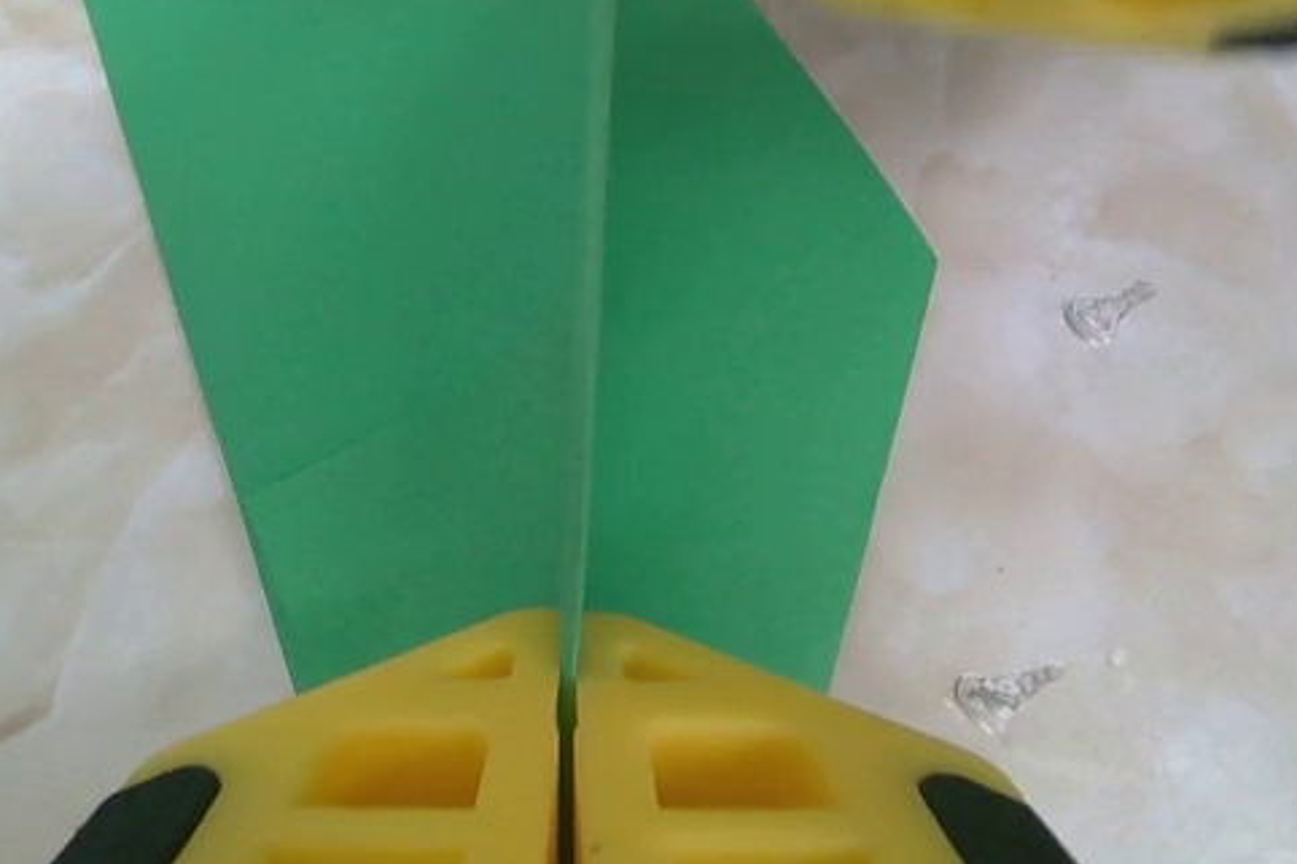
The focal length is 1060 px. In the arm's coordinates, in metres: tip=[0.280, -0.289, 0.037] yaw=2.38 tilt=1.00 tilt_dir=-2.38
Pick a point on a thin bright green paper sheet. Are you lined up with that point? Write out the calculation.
Thin bright green paper sheet: at (394, 213)
Where the gripper would land if lowered straight down: (555, 709)
Gap right in the image: about -0.023 m
Gap up in the image: about 0.062 m
Image right, in the arm's axes = (cos(yaw), sin(yaw)) = (cos(2.38), sin(2.38)) = (-0.724, 0.690)
Image up, in the arm's axes = (-sin(yaw), cos(yaw)) = (-0.690, -0.724)
Move = gap right * image right + gap up * image up = -0.023 * (-0.724, 0.690) + 0.062 * (-0.690, -0.724) = (-0.026, -0.061) m
Goal = tip + move = (0.280, -0.289) + (-0.026, -0.061) = (0.254, -0.350) m
Length of the move = sqrt((-0.026)^2 + (-0.061)^2) = 0.066 m
Lined up (within 0.02 m)? 0.066 >= 0.02, so no
